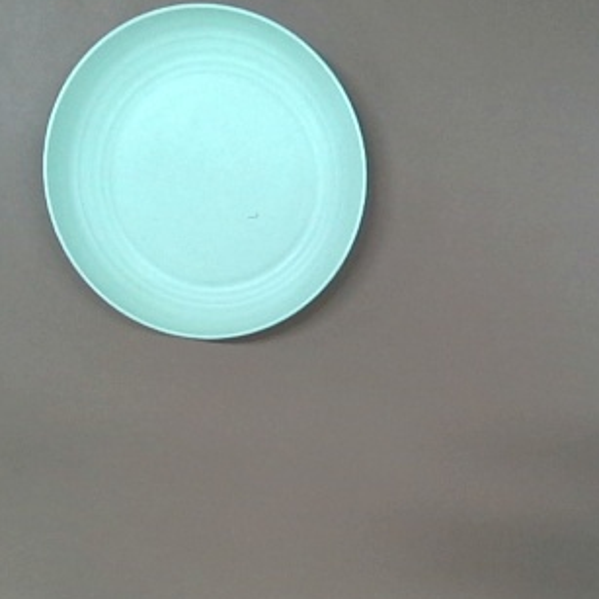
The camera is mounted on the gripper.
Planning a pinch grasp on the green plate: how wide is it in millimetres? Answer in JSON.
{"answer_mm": 229}

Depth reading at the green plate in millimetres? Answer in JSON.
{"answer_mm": 547}

